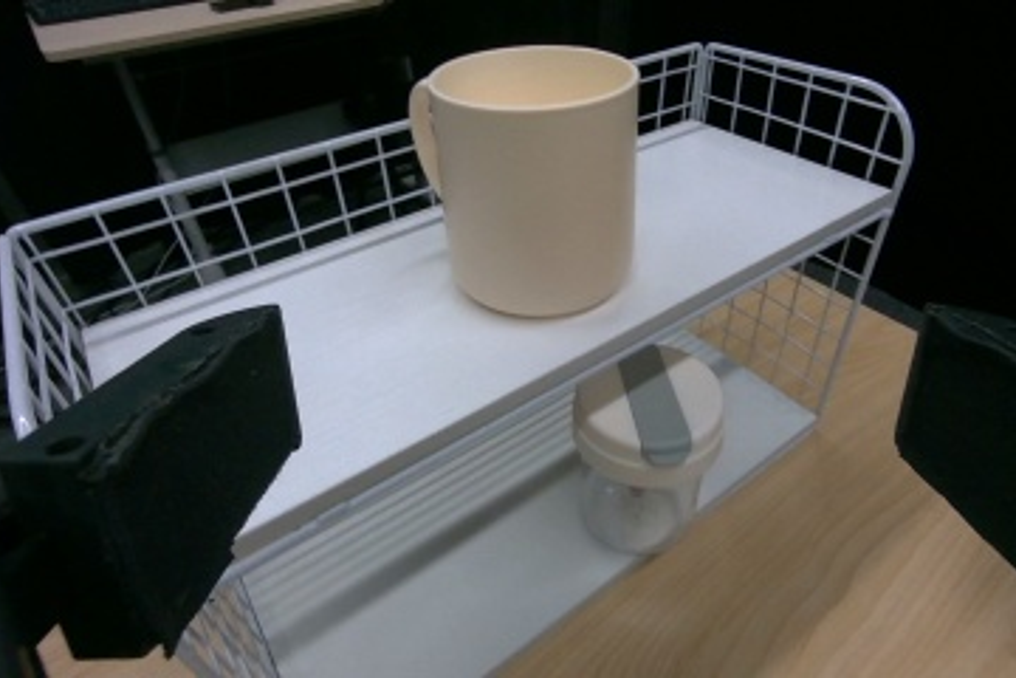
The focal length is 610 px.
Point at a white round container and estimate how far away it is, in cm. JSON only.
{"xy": [650, 402], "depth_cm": 31.3}
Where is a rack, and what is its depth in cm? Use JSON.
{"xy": [413, 538], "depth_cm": 38.5}
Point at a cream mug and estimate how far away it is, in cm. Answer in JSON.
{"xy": [520, 111], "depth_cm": 20.9}
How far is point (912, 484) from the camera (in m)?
0.43
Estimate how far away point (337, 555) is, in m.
0.38
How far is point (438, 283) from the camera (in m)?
0.28
